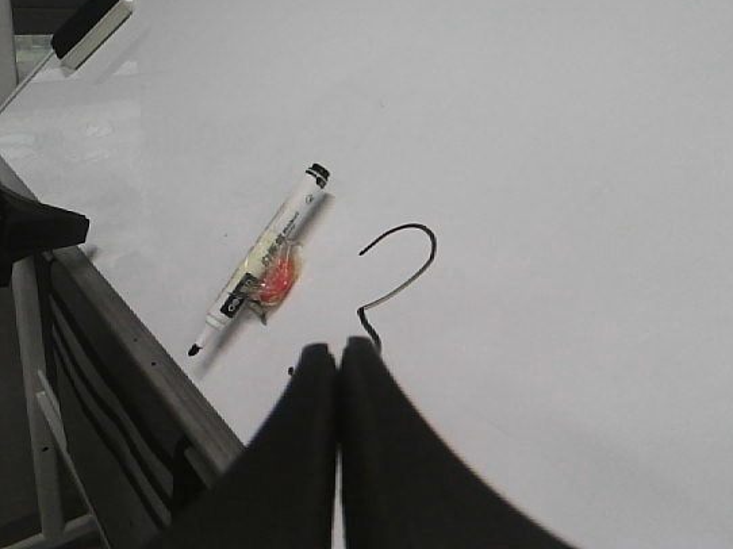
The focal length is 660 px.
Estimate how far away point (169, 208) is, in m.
0.53
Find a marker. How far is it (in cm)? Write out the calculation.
Pixel: (298, 207)
Endpoints: (192, 355), (325, 169)
Apparent size = √((325 − 192)² + (355 − 169)²) = 229 px
True size ≈ 13.7 cm
Depth = focal length × true size / apparent size = 660 × 13.7 / 229 = 39.5 cm
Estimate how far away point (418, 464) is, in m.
0.07
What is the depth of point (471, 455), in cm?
28.4
